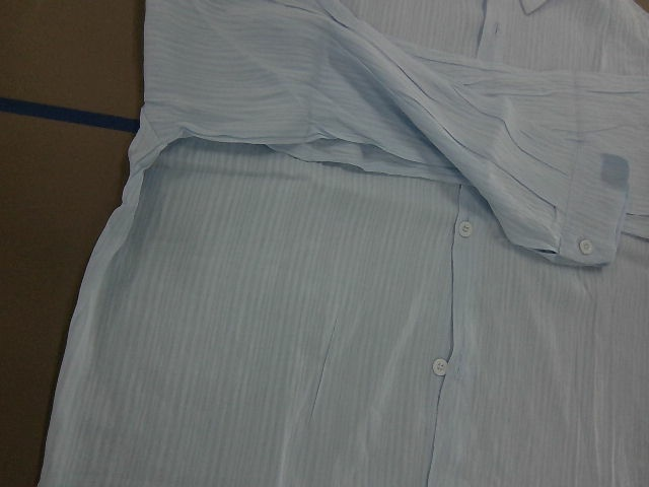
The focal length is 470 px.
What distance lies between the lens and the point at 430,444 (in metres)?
0.341

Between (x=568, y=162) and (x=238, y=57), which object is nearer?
(x=238, y=57)

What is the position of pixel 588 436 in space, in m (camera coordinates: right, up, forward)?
(0.211, -0.153, 0.377)

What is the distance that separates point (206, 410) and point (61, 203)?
0.167m

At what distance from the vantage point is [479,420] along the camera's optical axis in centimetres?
35.4

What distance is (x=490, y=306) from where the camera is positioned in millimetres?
372

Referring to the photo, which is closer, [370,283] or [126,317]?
[126,317]

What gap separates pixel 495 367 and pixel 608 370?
10.7cm

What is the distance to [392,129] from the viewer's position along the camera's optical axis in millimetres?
378

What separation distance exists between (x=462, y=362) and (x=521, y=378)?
0.171 feet

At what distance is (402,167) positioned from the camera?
1.236 ft

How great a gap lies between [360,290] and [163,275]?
0.458 feet

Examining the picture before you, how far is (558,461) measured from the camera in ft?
1.201

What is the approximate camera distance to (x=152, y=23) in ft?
1.140

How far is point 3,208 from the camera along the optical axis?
0.302 meters

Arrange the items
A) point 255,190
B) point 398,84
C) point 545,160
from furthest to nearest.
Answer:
point 545,160, point 398,84, point 255,190

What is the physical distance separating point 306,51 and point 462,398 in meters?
0.294

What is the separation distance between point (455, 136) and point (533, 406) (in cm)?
22.5

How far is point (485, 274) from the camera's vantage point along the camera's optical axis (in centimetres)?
37.8

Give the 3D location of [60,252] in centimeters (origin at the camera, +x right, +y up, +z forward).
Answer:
(-17.2, -0.4, 30.7)

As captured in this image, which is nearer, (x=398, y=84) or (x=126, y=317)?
(x=126, y=317)

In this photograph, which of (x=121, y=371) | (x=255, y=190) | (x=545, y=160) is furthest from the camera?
(x=545, y=160)

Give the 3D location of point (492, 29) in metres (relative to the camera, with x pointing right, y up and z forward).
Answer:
(0.150, 0.194, 0.423)
